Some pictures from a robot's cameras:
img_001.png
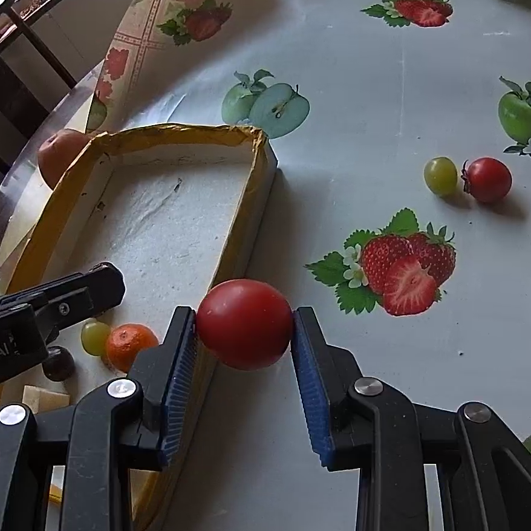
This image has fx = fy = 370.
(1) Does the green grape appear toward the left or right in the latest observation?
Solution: right
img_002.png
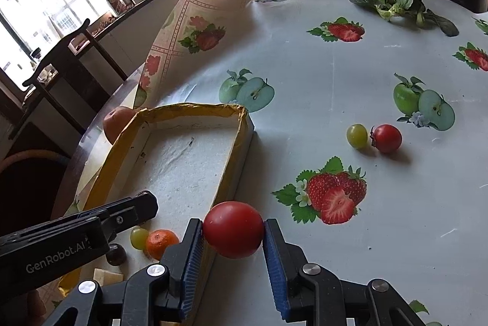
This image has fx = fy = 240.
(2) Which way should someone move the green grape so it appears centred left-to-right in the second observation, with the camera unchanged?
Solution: left
